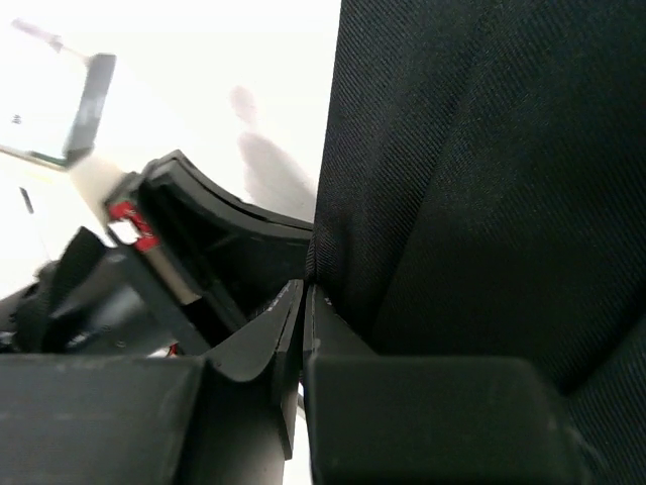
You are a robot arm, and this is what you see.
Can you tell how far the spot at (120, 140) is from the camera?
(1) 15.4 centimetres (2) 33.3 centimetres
2
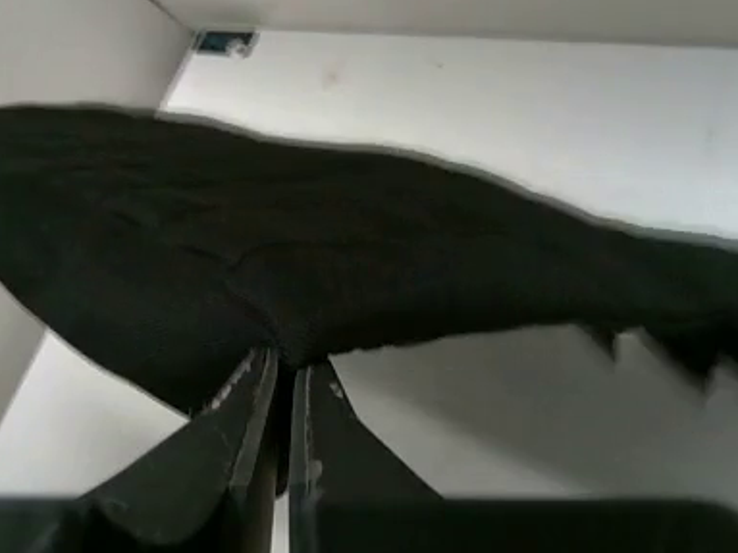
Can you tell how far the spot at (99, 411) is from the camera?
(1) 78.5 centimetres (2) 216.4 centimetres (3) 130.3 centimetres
1
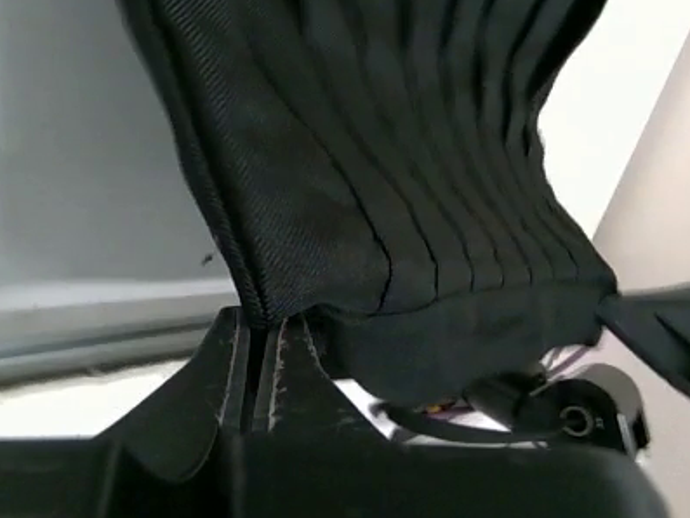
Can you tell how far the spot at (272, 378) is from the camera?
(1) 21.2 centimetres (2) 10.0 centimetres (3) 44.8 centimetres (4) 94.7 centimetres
2
